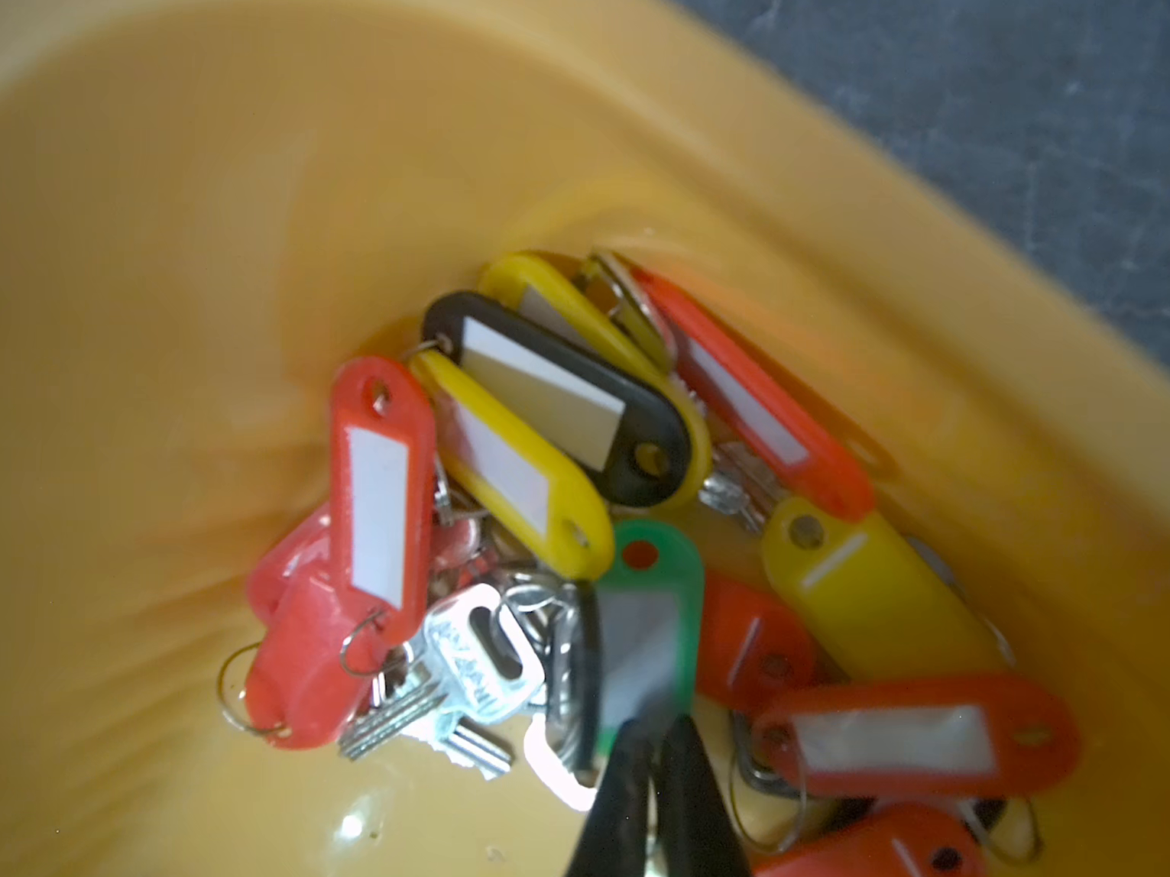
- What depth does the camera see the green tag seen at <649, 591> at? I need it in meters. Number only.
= 0.085
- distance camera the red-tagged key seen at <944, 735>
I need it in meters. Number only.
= 0.076
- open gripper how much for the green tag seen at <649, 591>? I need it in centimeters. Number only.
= 1.6
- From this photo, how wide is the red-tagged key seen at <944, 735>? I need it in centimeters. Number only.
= 1.8
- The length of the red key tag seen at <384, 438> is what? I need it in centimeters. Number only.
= 4.9
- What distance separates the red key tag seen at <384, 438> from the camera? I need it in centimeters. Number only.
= 8.3
